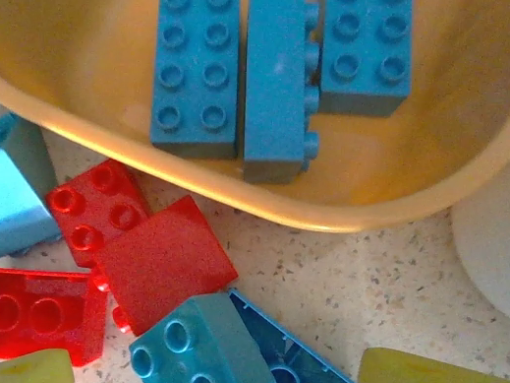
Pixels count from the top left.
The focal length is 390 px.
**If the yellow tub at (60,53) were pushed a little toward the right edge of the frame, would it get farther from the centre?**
no

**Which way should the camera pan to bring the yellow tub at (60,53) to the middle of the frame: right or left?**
left

